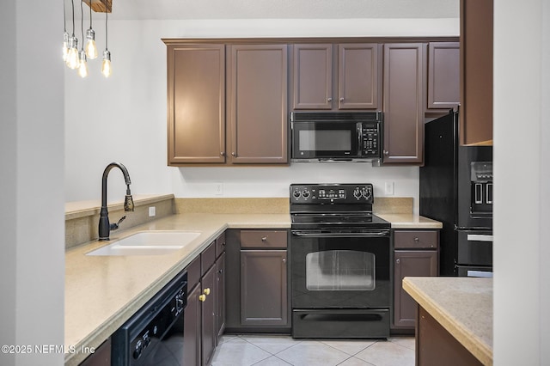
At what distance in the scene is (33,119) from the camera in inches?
18.4

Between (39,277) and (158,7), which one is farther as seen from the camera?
(158,7)

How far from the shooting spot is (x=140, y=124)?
3199mm

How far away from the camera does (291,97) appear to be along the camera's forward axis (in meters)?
2.85

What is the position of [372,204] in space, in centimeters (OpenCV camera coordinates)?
(89, 19, 311)

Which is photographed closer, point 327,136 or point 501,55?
point 501,55

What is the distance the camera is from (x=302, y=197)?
10.1 ft

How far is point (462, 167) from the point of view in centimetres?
237

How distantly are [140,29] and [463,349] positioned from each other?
11.3 ft

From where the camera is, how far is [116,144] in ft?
10.5

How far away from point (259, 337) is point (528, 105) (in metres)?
2.53

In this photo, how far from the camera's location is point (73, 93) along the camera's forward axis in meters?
3.17

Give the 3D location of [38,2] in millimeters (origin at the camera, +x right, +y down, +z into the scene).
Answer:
(-329, -251, 473)

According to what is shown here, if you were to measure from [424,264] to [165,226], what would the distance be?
6.35ft

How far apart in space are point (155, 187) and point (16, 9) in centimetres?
289

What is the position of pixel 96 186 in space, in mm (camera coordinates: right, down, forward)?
(-1674, 28, 3203)

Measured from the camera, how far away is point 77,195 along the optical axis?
3201mm

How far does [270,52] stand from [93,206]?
1814mm

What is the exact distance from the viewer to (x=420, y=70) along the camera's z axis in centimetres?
282

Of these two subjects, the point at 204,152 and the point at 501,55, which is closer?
the point at 501,55

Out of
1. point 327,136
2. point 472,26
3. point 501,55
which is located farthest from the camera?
point 327,136

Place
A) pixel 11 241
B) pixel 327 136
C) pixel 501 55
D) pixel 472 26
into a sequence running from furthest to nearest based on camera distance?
1. pixel 327 136
2. pixel 472 26
3. pixel 501 55
4. pixel 11 241

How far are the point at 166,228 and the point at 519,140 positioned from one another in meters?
2.08
